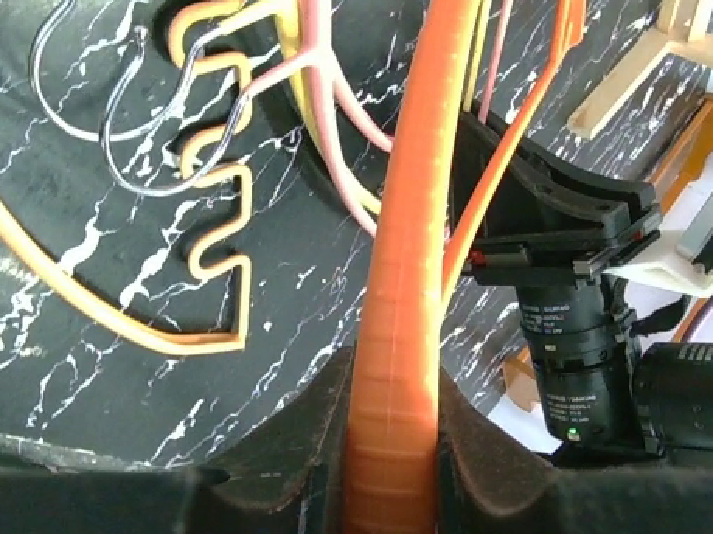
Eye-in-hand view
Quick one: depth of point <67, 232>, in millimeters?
223 millimeters.
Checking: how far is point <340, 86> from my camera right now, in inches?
10.3 inches.
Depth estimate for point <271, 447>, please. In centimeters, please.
8.5 centimeters.
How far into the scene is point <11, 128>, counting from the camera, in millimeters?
190 millimeters.
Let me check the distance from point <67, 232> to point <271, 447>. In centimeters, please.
16.9 centimeters.
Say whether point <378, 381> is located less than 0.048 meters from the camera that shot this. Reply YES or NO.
NO.
